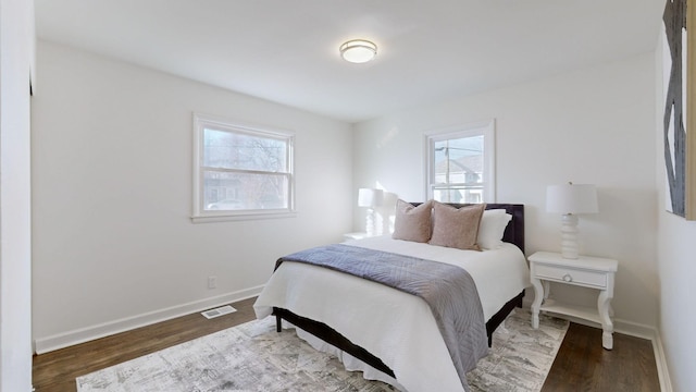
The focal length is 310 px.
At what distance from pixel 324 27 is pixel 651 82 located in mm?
2738

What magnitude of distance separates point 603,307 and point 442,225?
138cm

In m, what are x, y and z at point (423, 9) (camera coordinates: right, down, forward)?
(0.49, -1.21, 1.98)

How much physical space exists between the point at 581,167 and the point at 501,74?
116 centimetres

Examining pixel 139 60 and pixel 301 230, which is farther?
pixel 301 230

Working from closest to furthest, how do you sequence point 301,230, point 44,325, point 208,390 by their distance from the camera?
point 208,390 → point 44,325 → point 301,230

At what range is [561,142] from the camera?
2.99 meters

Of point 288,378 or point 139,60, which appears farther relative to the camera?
point 139,60

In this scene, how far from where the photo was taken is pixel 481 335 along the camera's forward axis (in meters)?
1.99

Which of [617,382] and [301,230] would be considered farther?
[301,230]

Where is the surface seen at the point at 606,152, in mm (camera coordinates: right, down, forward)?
(2325, -387, 2754)

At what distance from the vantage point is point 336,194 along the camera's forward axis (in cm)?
474

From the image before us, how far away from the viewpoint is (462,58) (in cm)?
267

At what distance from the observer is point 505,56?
2627 mm

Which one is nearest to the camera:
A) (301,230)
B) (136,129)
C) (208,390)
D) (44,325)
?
(208,390)

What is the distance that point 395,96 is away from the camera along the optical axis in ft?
12.1

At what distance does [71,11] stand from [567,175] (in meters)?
4.18

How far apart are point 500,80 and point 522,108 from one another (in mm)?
392

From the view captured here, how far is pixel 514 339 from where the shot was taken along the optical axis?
99.8 inches

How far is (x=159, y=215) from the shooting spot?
298cm

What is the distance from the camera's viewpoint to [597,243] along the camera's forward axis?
2.80 metres

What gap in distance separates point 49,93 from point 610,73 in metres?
4.71

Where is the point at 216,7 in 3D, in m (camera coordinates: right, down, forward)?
(-0.84, -1.21, 1.96)
